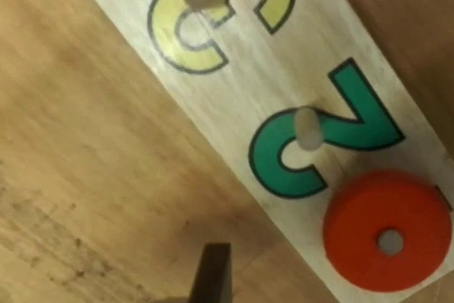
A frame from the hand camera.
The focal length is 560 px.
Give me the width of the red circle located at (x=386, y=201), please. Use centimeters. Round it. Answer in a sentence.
A grasp on the red circle located at (x=386, y=201) requires a jaw opening of about 4 centimeters.
